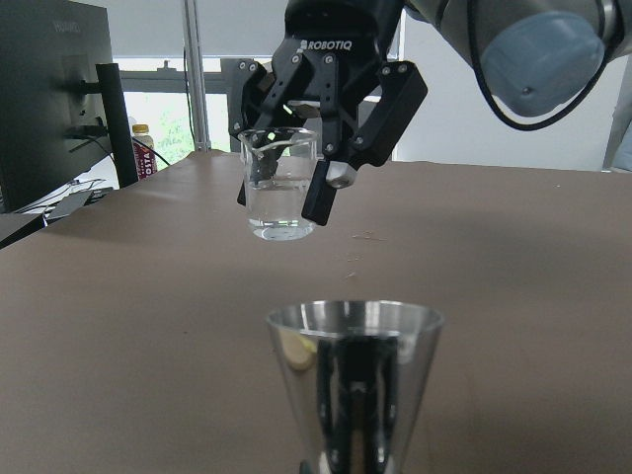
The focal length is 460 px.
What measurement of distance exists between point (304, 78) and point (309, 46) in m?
0.02

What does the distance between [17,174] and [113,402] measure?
19.25 inches

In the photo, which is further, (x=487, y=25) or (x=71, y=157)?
(x=71, y=157)

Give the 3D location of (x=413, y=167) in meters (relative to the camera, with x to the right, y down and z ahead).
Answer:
(0.224, -0.168, 1.066)

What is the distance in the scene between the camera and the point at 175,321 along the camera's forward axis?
0.48 meters

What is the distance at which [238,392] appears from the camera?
1.252 feet

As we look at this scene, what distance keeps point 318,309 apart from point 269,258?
1.572 feet

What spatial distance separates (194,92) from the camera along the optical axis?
3.738 feet

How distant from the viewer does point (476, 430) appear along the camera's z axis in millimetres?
345

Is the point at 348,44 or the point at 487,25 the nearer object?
the point at 348,44

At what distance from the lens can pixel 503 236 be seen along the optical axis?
0.69 meters

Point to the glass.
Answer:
(281, 188)

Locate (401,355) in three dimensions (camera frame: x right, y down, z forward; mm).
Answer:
(20, 27, 108)

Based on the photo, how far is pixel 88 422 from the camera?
0.35 meters

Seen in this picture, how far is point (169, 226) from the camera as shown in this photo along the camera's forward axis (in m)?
0.72

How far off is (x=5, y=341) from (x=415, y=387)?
0.47 m

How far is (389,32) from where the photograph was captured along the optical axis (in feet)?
0.86

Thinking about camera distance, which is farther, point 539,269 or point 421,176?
point 421,176
